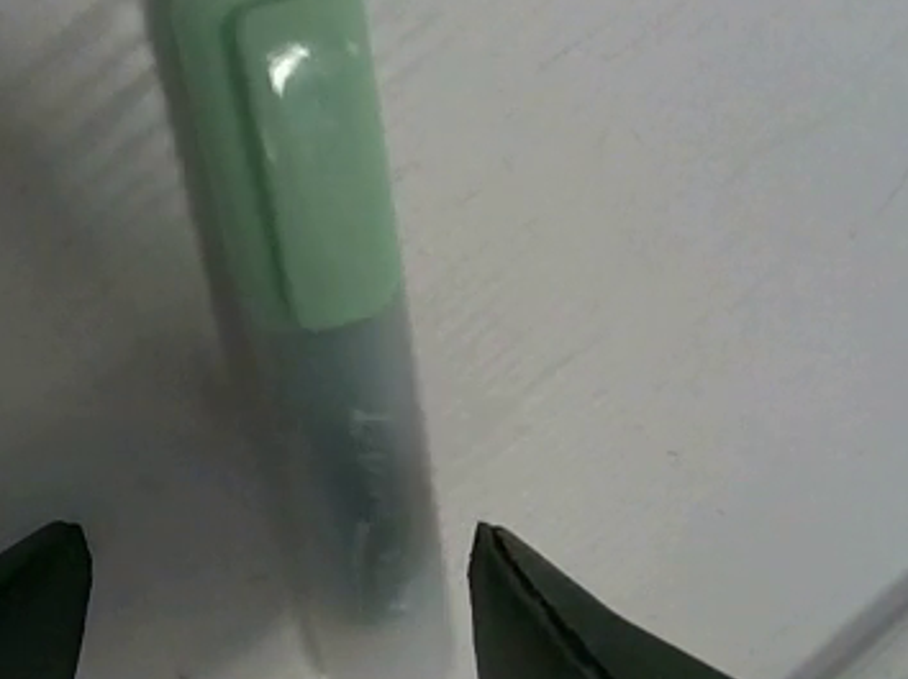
| gripper tip distance to the green highlighter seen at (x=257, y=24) | 72mm |
